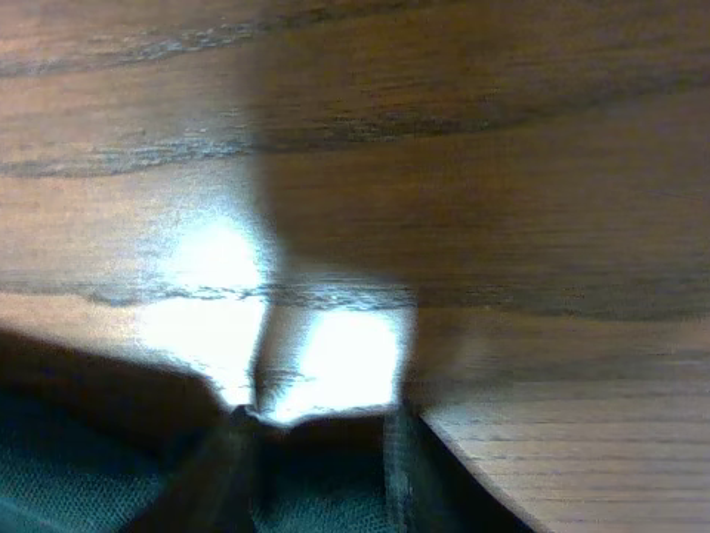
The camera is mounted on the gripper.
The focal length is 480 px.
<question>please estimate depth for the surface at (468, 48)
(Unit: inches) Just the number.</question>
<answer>2.7</answer>
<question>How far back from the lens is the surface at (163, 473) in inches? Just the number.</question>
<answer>4.1</answer>
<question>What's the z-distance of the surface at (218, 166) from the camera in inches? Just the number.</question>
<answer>3.1</answer>
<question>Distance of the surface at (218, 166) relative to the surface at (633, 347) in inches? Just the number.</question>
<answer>3.1</answer>
